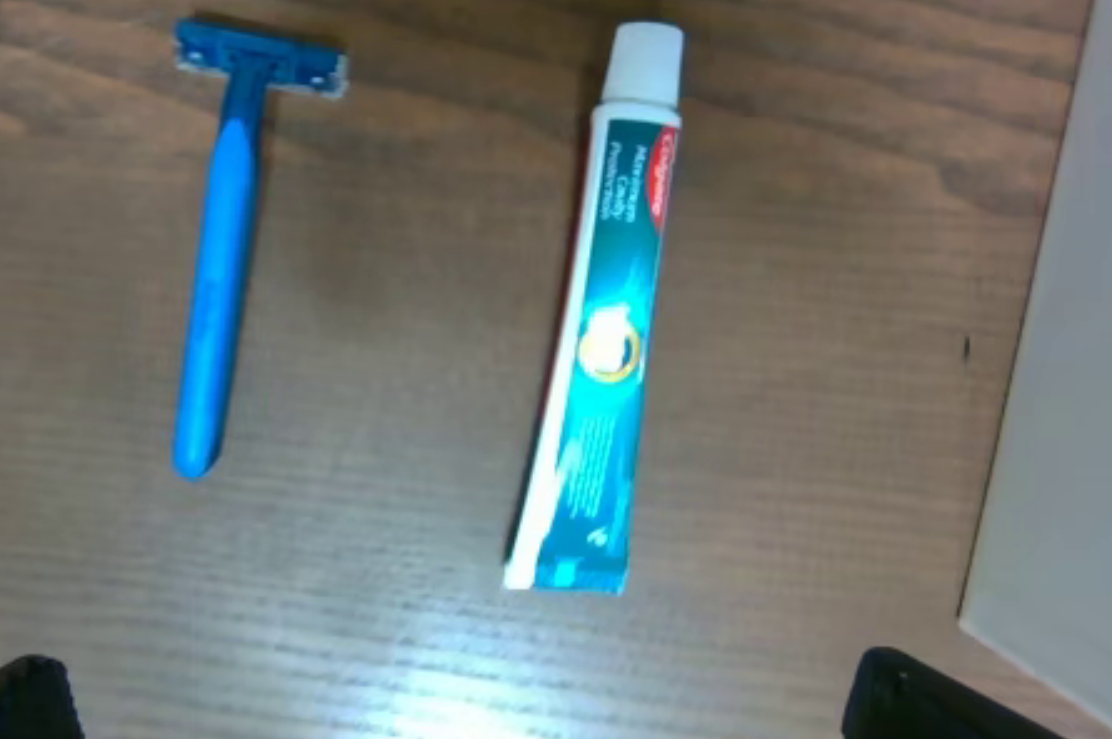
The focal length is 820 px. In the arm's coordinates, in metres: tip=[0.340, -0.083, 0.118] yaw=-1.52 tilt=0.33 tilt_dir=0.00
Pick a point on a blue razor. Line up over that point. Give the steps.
Blue razor: at (266, 61)
Going straight down, the gripper lands at: (430, 476)
Gap right in the image ≈ -0.041 m
Gap up in the image ≈ 0.105 m
Image right, in the arm's axes = (cos(yaw), sin(yaw)) = (cos(-1.52), sin(-1.52)) = (0.051, -0.999)
Image up, in the arm's axes = (-sin(yaw), cos(yaw)) = (0.999, 0.051)
Move = gap right × image right + gap up × image up = -0.041 × (0.051, -0.999) + 0.105 × (0.999, 0.051) = (0.103, 0.046) m
New position = tip + move = (0.340, -0.083) + (0.103, 0.046) = (0.443, -0.037) m
Distance to move = √(0.103² + 0.046²) = 0.113 m
Lined up before the move (within 0.02 m)? 0.113 ≥ 0.02, so no
